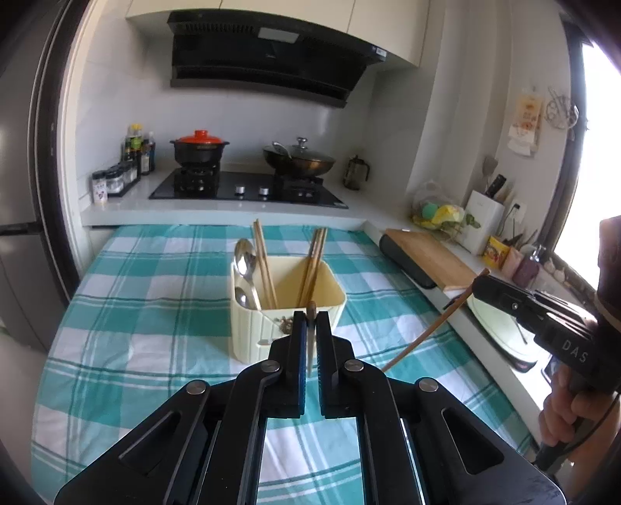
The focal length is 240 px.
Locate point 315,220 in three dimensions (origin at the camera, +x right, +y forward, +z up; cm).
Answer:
(2.5, 80.8, 12.3)

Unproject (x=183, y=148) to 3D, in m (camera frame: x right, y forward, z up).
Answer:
(-0.470, 0.745, 0.406)

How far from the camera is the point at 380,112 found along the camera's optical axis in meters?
1.076

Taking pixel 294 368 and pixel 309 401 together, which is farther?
pixel 309 401

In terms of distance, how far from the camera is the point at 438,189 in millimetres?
915

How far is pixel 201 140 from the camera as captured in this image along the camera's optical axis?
0.757 m

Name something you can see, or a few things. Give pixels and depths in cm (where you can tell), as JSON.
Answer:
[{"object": "tabletop", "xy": [136, 310], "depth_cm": 36.3}, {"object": "cream holder", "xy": [287, 310]}, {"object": "checked cloth", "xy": [155, 310], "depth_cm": 38.0}]

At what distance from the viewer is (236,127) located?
104.8cm

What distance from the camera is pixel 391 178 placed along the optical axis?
1047 mm

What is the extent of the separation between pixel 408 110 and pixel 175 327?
117.2 centimetres

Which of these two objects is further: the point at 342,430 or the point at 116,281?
the point at 116,281

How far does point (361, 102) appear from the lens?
1.140m

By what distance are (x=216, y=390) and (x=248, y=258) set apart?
314mm

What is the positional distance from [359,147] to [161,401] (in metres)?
1.417

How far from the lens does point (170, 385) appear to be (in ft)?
0.894

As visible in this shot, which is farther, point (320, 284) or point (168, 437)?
point (320, 284)

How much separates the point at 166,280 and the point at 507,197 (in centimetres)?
122.6

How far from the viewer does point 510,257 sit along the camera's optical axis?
0.712 meters
